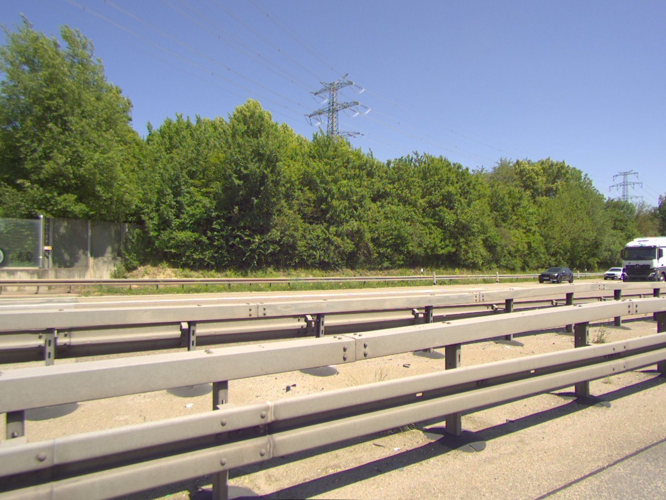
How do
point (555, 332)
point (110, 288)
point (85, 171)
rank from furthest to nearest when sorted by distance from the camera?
1. point (85, 171)
2. point (110, 288)
3. point (555, 332)

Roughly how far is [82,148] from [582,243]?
69634mm

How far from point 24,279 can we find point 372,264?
2532 cm

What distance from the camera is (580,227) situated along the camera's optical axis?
62.7 meters

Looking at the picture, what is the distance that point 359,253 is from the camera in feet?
115

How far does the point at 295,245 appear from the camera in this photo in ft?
99.7

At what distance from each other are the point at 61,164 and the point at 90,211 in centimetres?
326

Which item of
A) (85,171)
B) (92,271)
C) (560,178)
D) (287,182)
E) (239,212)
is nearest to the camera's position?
(85,171)

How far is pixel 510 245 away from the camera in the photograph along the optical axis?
5114 centimetres

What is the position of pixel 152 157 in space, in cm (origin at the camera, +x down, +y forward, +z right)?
(-650, 2942, -1315)

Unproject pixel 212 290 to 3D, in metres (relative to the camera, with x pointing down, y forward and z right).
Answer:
(2.09, 21.89, -6.53)

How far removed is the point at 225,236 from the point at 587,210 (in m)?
60.0

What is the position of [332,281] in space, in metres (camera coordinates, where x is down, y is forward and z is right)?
(2.06, 27.43, -0.05)

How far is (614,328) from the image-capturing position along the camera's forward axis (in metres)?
9.17

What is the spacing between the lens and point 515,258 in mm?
51706

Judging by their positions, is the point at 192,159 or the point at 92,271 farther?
the point at 192,159

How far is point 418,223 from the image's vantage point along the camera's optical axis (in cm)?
4015

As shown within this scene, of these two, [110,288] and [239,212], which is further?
[239,212]

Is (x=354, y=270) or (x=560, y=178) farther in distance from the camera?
(x=560, y=178)

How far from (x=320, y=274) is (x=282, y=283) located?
2983 mm

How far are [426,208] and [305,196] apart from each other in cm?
1534

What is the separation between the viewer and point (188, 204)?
26.9 meters

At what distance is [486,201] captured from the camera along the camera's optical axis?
56637 millimetres
